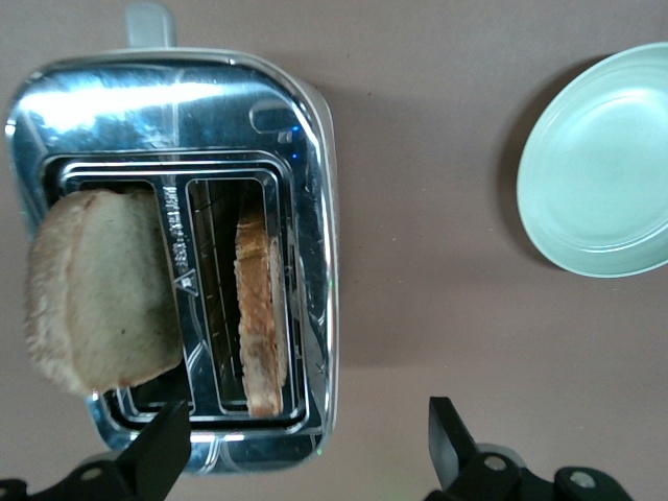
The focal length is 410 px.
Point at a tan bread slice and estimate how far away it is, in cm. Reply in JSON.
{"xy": [102, 333], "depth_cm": 18.9}
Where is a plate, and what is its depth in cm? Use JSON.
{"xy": [592, 177], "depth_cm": 36.3}
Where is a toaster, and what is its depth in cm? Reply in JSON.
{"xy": [195, 125], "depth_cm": 17.9}
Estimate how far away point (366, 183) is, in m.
0.373
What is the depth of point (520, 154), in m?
0.365
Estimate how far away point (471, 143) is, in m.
0.361
